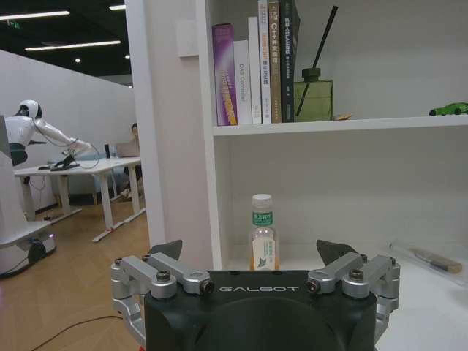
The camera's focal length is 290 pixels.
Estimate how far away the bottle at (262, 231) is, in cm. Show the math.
Actual size ~ 4.8 cm
Endpoints: (251, 232), (275, 231)
Size in pixels = sqrt((275 - 251)**2 + (232 - 231)**2) = 24 px
Depth = focal length * actual size / size in pixels = 290 * 4.8 / 24 = 58.0 cm
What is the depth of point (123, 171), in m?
4.609
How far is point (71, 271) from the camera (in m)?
2.295
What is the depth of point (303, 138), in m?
0.780
